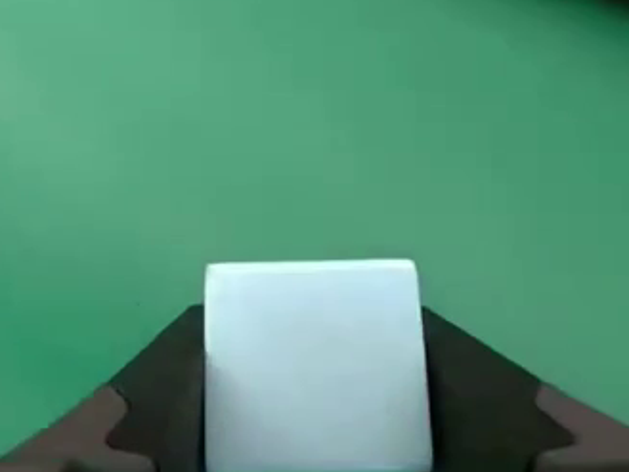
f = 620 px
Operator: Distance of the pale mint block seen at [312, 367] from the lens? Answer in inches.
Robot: I'd say 3.5 inches.
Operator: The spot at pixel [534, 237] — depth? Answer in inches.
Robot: The depth is 6.6 inches.
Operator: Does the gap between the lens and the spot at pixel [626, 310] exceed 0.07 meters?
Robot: yep
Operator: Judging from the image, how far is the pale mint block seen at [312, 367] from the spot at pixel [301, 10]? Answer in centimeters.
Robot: approx 14.9 centimeters
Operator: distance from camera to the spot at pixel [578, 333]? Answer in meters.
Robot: Roughly 0.158 meters.
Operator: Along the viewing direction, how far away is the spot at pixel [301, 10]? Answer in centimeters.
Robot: Approximately 20.5 centimeters.
